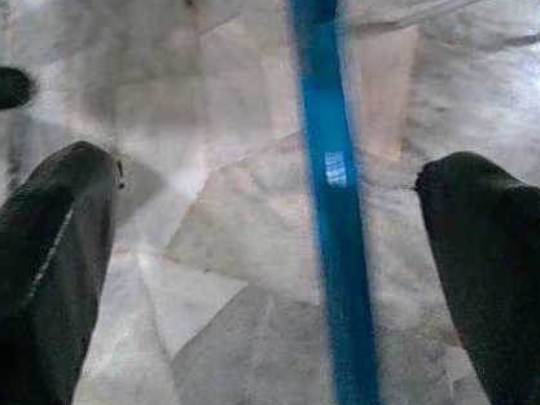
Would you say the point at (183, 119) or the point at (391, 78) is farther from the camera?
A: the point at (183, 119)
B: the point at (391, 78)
B

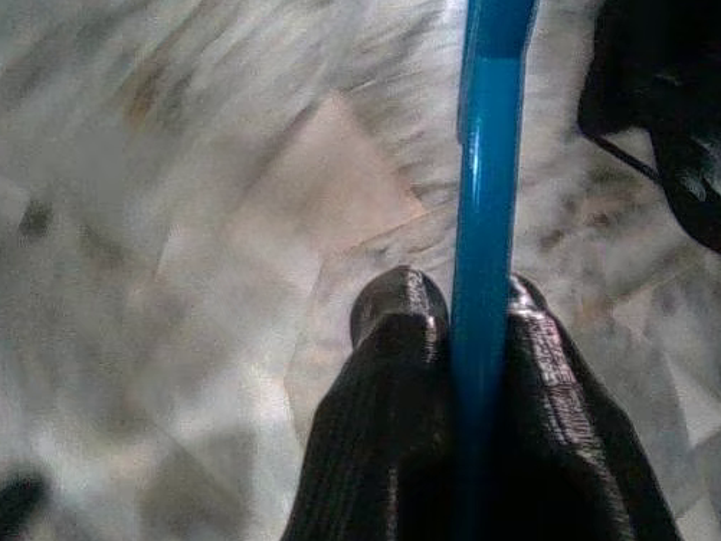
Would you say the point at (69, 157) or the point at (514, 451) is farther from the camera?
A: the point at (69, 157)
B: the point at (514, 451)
A

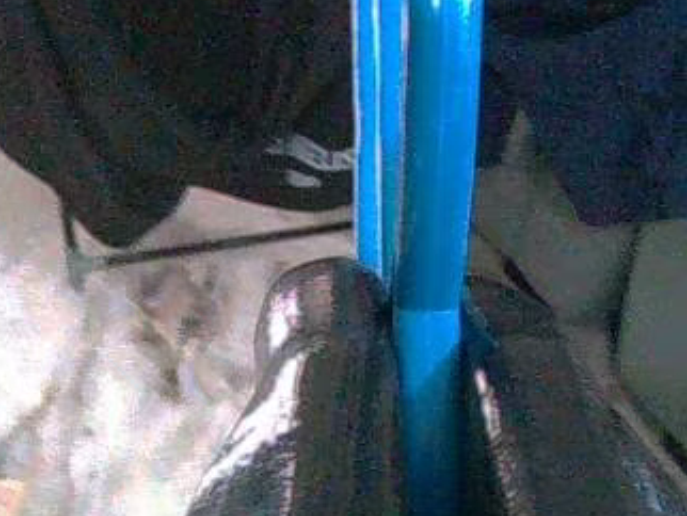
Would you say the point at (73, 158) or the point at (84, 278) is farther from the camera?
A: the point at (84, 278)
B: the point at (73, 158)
A

